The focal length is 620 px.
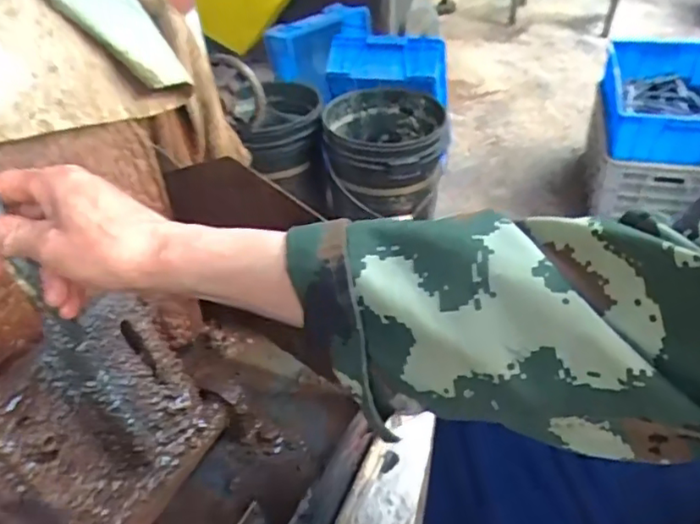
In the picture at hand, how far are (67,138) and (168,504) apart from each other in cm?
33.0

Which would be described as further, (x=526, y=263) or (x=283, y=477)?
(x=283, y=477)

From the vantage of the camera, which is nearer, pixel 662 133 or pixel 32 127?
pixel 32 127

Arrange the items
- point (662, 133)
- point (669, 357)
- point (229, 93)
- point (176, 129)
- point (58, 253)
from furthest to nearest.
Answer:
point (662, 133) → point (229, 93) → point (176, 129) → point (58, 253) → point (669, 357)

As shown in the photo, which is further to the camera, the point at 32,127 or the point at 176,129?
the point at 176,129

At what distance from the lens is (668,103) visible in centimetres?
196.7

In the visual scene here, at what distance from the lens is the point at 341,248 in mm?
329

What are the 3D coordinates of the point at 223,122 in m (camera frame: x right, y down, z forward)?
(-0.164, -0.180, 0.801)

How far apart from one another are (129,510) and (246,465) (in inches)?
4.77

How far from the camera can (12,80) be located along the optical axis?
479mm

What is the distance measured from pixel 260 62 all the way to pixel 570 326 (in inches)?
96.60

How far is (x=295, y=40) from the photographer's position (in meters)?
1.964

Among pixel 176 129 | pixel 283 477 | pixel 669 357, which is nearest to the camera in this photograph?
pixel 669 357

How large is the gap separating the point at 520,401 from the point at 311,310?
0.113m

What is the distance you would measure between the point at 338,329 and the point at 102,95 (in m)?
0.371

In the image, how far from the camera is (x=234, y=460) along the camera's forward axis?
0.602 metres

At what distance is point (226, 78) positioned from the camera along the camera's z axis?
0.910m

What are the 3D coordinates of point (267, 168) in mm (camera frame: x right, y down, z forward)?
(-244, -277, 1833)

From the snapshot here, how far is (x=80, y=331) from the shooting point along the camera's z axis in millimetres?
476

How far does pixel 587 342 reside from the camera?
10.89 inches

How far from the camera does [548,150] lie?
7.973 ft

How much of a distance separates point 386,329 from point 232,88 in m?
0.728

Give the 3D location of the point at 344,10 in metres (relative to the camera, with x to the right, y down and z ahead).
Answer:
(-0.019, -0.784, 1.937)
